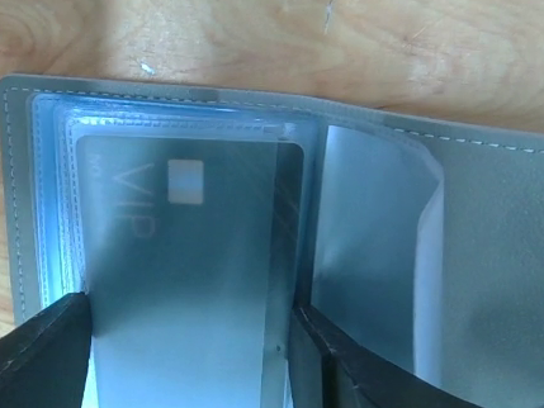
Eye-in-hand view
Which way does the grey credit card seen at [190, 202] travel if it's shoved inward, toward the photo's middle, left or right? right
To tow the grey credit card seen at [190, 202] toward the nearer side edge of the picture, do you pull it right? no
